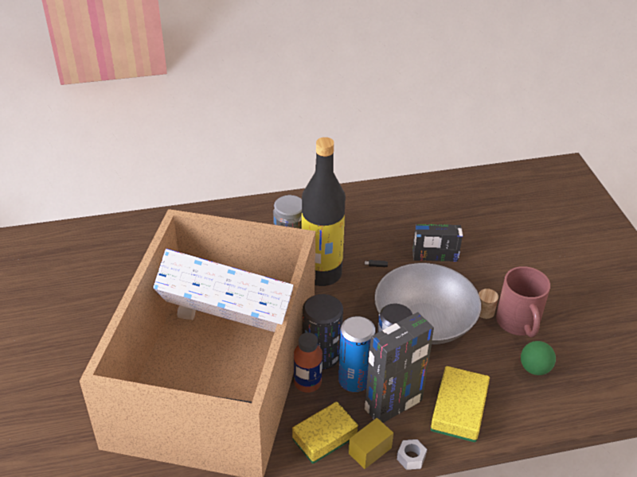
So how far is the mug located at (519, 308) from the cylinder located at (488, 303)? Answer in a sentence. The cylinder located at (488, 303) lies at a distance from the mug located at (519, 308) of about 0.06 m.
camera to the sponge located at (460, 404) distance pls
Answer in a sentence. From the lens, the sponge located at (460, 404) is about 1.34 m away.
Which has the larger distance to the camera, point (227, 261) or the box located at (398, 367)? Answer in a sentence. Of point (227, 261) and the box located at (398, 367), the one sitting further away is point (227, 261).
